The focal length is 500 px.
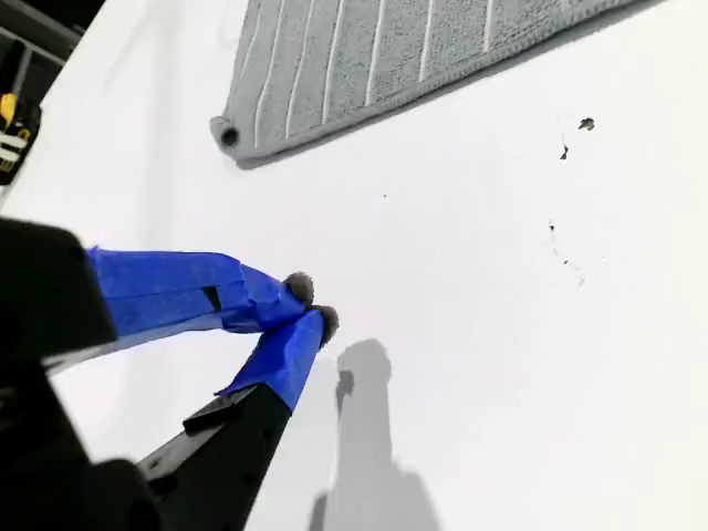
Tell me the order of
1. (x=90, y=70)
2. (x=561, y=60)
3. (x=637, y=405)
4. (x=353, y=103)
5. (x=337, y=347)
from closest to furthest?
(x=637, y=405)
(x=561, y=60)
(x=337, y=347)
(x=353, y=103)
(x=90, y=70)

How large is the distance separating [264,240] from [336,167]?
43 mm

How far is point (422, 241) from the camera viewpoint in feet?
0.473

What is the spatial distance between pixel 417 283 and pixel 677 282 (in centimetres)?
6.3

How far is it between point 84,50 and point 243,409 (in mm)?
575

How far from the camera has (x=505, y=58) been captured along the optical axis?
0.460ft

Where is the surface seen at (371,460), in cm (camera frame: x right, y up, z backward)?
(0.4, -5.3, -13.7)

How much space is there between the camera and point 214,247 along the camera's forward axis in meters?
0.226

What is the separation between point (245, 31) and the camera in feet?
0.860

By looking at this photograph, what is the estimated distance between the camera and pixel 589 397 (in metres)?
0.104

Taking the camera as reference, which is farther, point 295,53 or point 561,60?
point 295,53

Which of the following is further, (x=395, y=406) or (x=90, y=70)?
(x=90, y=70)

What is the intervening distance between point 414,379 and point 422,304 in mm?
20

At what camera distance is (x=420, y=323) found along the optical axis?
0.137 m

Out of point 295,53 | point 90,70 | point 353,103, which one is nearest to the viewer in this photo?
point 353,103

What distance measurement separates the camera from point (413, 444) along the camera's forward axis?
0.129 metres

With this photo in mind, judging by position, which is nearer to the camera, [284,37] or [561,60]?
[561,60]

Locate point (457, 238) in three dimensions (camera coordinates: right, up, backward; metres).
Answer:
(0.027, 0.007, -0.136)

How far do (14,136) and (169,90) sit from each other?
475 mm

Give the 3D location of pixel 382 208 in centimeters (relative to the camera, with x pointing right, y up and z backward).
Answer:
(0.8, 1.8, -15.9)

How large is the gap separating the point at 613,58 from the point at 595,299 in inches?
2.28

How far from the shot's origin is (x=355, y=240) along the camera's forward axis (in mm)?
163

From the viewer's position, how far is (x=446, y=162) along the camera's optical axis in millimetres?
146
